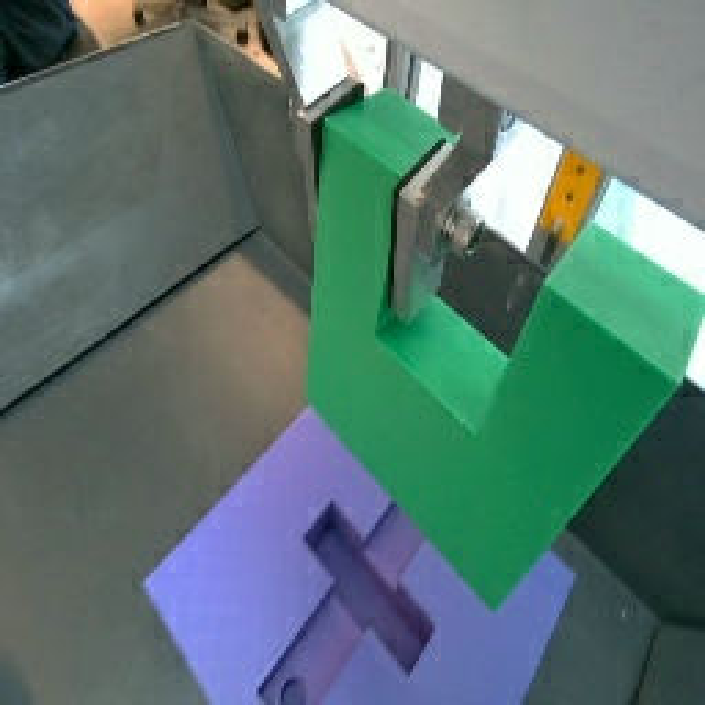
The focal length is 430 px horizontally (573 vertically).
The spot at (108, 75) lies at roughly 48 cm from the camera.
Measured from the camera, the spot at (450, 196) is 11 cm away.
The spot at (582, 345) has a depth from the camera of 10 cm.
Straight-line distance, the spot at (676, 450) to the spot at (141, 475): 45 cm.
Relative to the camera, the spot at (676, 450) sits at a depth of 32 cm.
Measured from the camera, the spot at (298, 406) is 45 cm away.
The camera is separated from the spot at (491, 681) by 29 cm.
The distance from the camera to the spot at (141, 475) is 40 cm.
